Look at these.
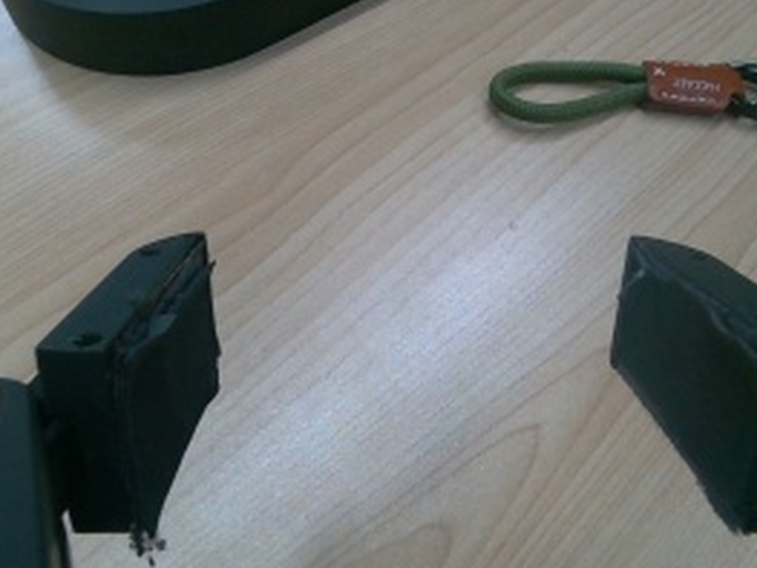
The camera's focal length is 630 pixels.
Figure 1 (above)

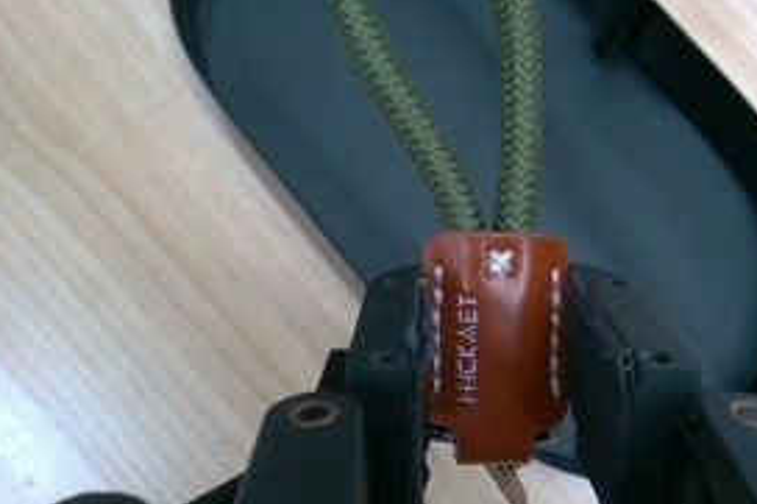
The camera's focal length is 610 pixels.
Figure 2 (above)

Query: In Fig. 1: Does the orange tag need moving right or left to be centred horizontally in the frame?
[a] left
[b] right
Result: [a]
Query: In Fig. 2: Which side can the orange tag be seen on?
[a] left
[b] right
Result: [b]
